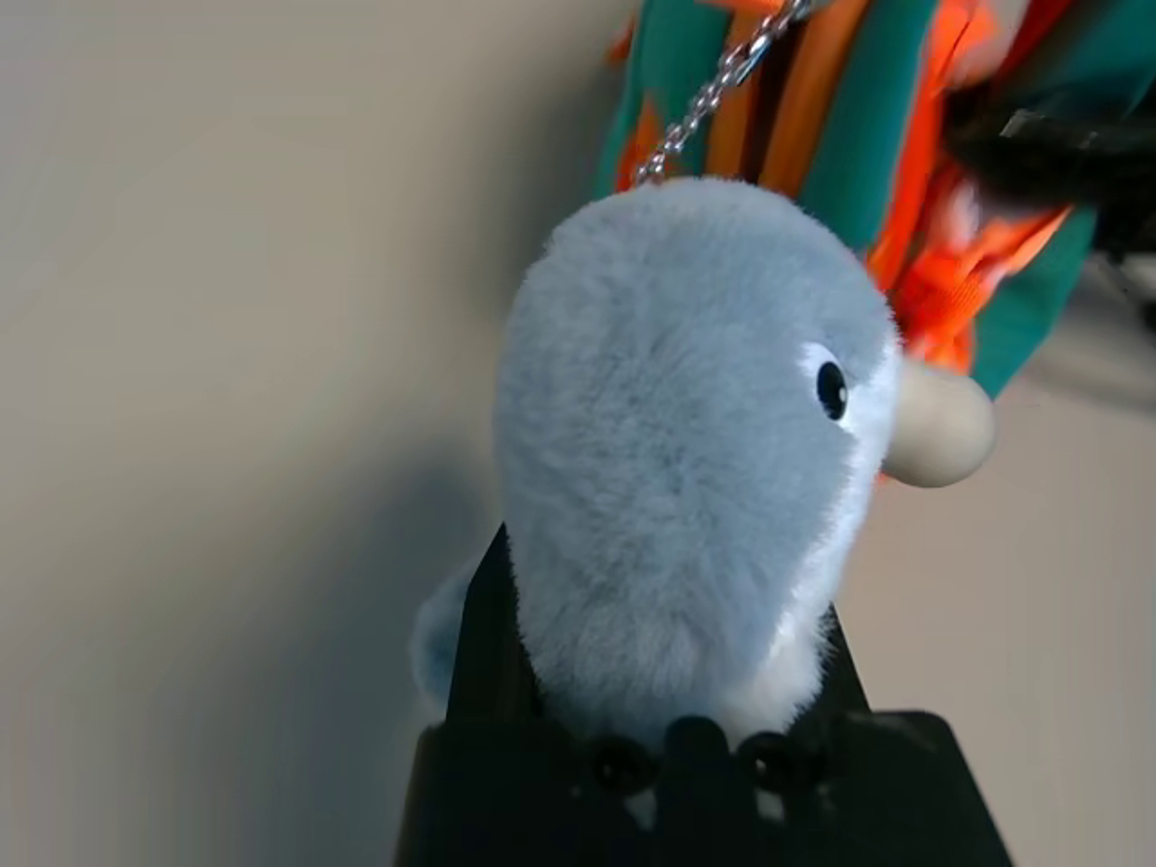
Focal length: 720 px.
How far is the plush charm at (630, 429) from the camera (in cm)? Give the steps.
Actual size ≈ 4.2 cm
Edges: (507, 342), (838, 578)
Size in the image = √((838 - 507)² + (578 - 342)²) = 407 px
Depth = focal length · actual size / size in the image = 720 · 4.2 / 407 = 7.4 cm
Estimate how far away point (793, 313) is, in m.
0.07
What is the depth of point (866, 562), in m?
0.24
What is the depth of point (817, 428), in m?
0.07
